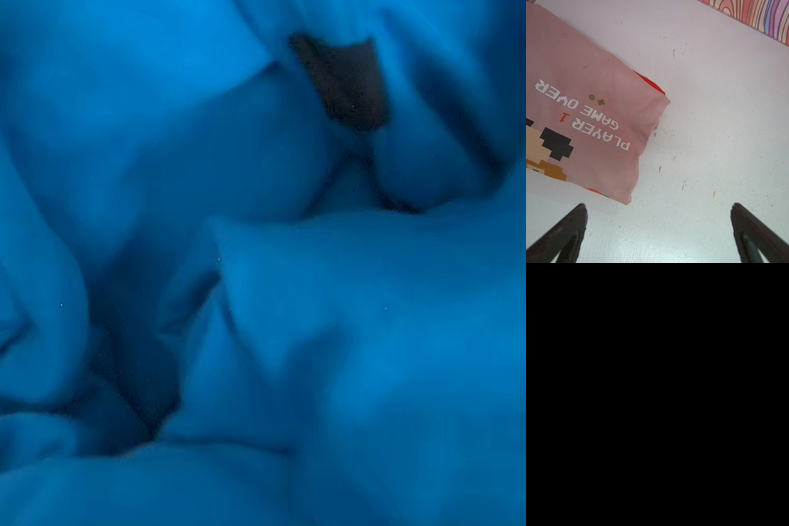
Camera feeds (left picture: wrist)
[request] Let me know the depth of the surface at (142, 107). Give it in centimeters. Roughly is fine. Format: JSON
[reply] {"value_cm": 10}
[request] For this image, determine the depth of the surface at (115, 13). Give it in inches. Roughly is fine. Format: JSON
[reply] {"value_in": 3}
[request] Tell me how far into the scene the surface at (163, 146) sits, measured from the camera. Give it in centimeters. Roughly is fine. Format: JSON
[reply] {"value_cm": 10}
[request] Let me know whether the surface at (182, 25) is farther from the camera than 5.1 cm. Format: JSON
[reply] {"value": true}
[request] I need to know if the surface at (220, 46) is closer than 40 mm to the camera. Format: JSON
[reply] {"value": false}
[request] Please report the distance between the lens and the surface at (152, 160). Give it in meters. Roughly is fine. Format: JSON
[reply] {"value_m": 0.10}
